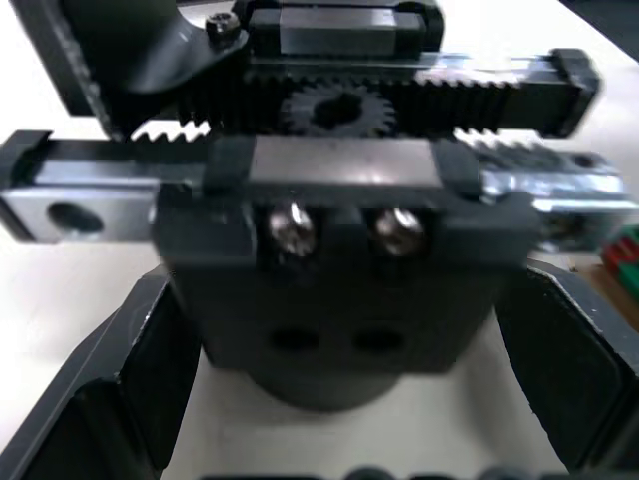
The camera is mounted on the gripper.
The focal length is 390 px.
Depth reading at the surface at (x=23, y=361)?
Around 3.5 inches.
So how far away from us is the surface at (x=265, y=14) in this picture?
The camera is 2.5 inches from the surface at (x=265, y=14).
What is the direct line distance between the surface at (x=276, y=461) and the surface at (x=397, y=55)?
approx 3.1 inches
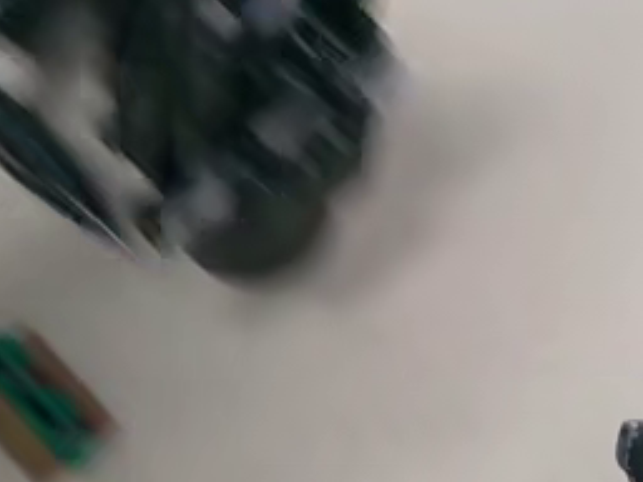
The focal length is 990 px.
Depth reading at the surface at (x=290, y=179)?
Around 9.1 inches.
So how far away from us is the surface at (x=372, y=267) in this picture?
The camera is 11.0 inches from the surface at (x=372, y=267).
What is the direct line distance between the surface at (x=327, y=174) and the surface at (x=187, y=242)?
approx 1.5 inches
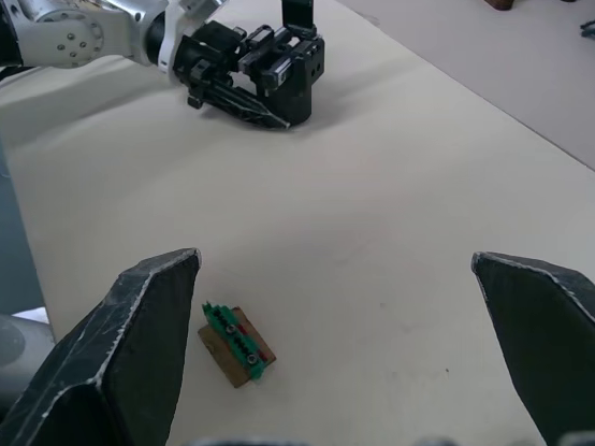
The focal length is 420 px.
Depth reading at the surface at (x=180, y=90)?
Around 15.2 inches.
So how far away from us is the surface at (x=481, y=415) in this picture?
The camera is 8.0 inches from the surface at (x=481, y=415).
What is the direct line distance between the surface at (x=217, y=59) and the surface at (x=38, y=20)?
approx 5.3 inches
